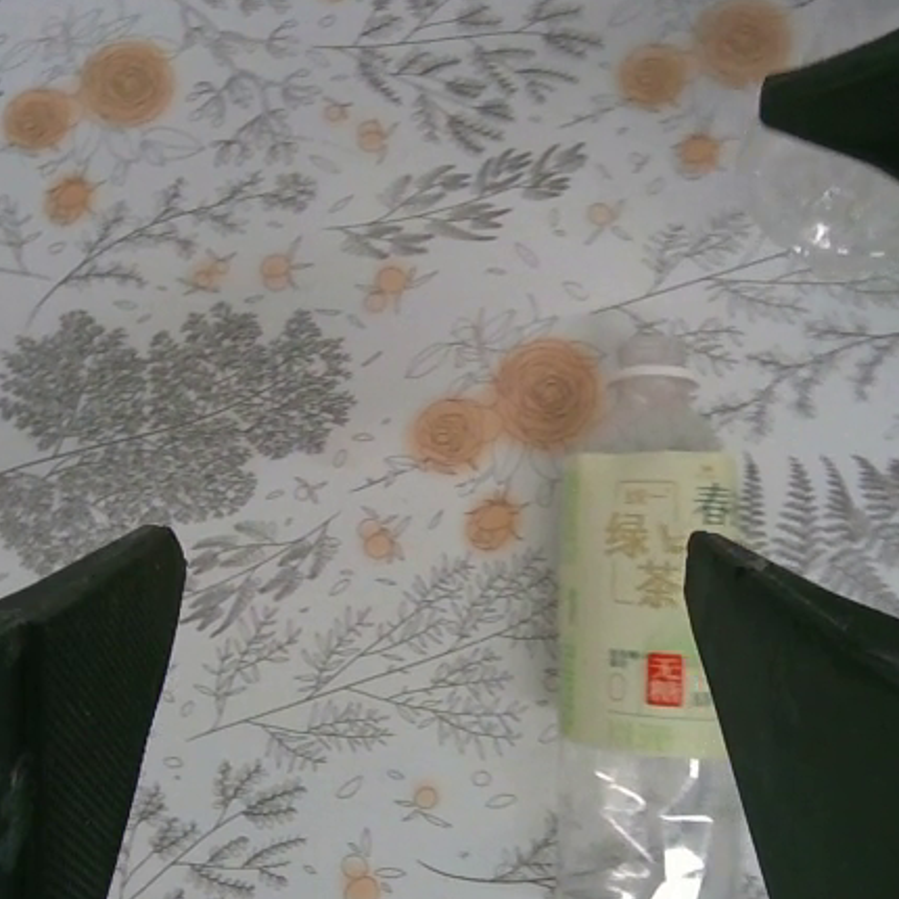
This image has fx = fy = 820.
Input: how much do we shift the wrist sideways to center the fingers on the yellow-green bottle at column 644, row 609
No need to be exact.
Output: 7 centimetres right
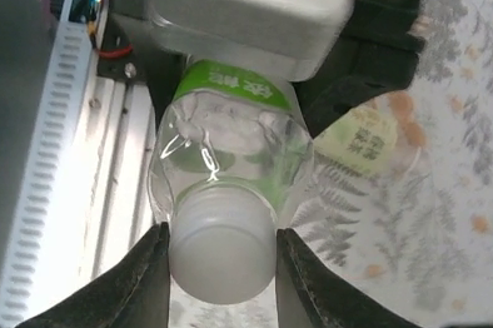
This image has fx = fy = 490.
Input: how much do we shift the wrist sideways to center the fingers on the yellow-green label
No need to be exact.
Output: 13 centimetres right
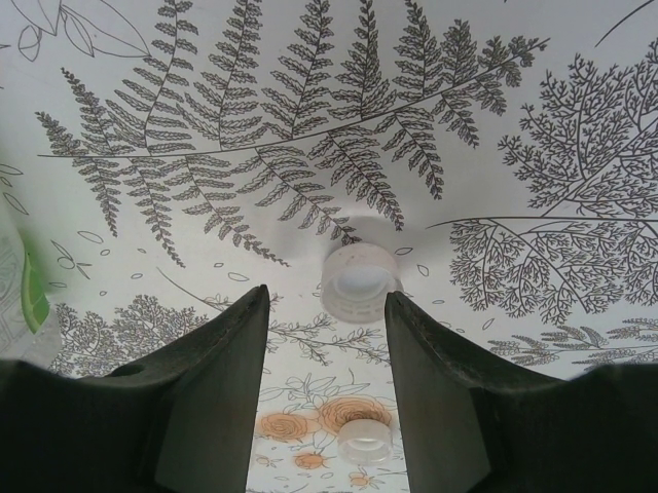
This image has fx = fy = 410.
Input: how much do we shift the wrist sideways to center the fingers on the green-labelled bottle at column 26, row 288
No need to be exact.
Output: 12 centimetres left
